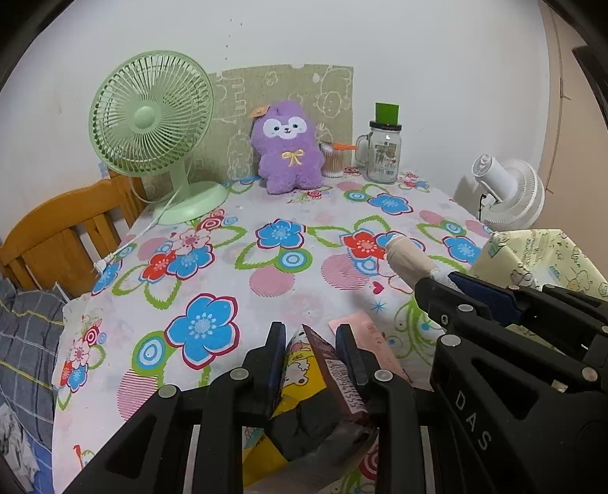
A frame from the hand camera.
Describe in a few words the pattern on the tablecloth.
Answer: Colourful flowers and circles on white
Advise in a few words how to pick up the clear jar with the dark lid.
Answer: Grip gently; it may be breakable
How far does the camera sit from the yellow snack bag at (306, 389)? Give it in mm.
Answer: 66 millimeters from the camera.
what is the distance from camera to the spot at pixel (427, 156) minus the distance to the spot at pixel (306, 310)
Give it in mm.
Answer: The spot at pixel (427, 156) is farther by 408 millimeters.
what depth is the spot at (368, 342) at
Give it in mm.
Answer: Close to 191 millimeters.
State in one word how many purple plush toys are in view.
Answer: One
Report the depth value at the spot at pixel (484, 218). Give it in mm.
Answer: About 634 millimeters from the camera.
